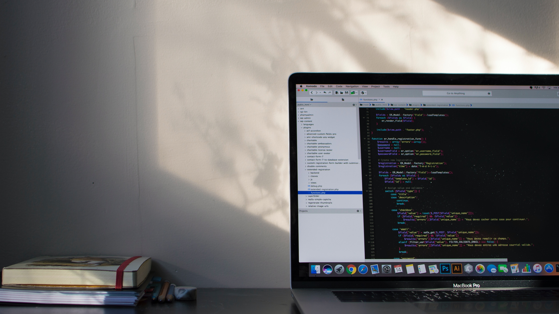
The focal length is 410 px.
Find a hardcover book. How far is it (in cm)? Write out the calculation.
Pixel: (77, 272)
Endpoints: (2, 273), (149, 269)
Apparent size = √((149 − 2)² + (273 − 269)²) = 147 px
True size ≈ 14.8 cm
Depth = focal length × true size ÷ apparent size = 410 × 14.8 ÷ 147 = 41.3 cm
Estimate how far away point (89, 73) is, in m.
0.52
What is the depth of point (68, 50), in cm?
51.8
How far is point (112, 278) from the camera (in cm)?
41.3
